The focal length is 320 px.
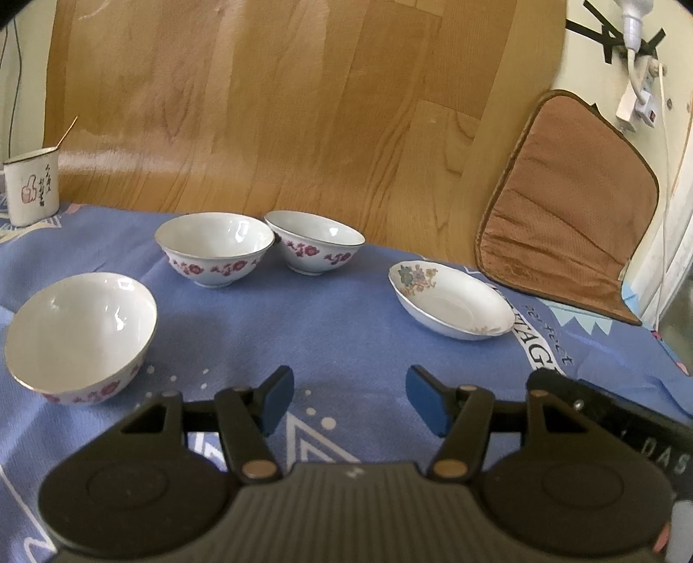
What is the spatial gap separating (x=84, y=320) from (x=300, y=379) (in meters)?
0.134

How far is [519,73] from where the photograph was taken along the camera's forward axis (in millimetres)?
310

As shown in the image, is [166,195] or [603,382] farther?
[166,195]

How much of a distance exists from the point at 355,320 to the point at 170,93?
1.248 feet

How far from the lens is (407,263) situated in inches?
11.90

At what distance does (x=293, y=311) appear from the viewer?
0.749 feet

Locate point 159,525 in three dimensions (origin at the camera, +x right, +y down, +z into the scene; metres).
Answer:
(-0.034, 0.040, 0.038)

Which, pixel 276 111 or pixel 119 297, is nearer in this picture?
pixel 119 297

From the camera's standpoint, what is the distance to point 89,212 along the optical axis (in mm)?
283

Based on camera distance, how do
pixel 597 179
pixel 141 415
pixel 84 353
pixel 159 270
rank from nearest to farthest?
pixel 141 415 → pixel 84 353 → pixel 159 270 → pixel 597 179

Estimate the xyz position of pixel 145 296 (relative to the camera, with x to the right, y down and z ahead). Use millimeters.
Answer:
(-112, 0, 146)

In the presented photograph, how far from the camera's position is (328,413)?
0.163 meters

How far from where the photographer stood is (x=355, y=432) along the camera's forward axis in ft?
0.512

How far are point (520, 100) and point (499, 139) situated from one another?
0.224ft

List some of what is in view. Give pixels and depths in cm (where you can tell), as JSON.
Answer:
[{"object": "shallow white plate", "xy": [450, 299], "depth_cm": 30.0}, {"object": "brown cushion", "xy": [568, 208], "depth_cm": 40.6}, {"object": "wood-pattern sheet", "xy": [282, 100], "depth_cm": 33.5}, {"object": "white enamel mug", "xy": [30, 190]}]

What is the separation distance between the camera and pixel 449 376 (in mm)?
206

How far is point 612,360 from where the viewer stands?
0.883 ft

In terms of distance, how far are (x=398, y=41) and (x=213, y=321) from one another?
369mm
